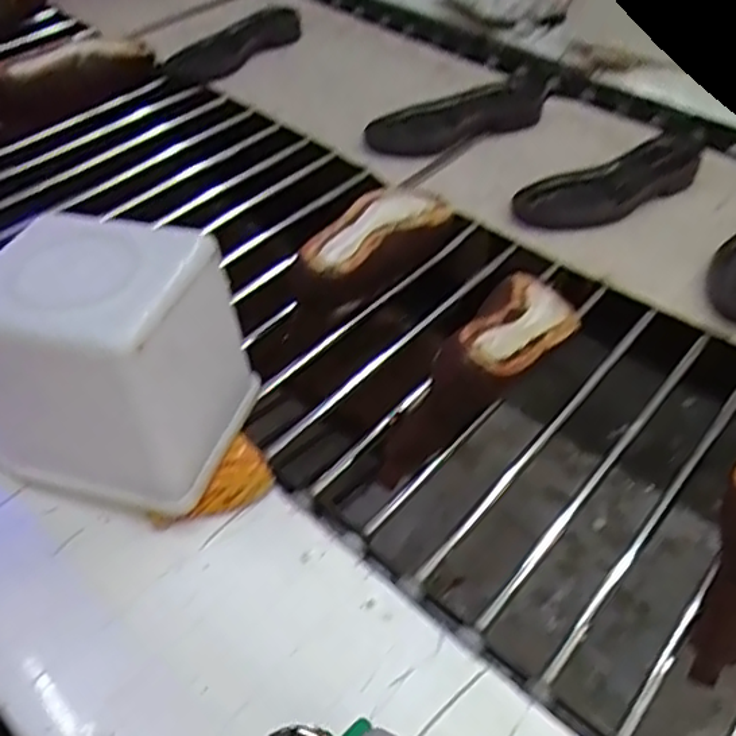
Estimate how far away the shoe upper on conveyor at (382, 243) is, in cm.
83.7
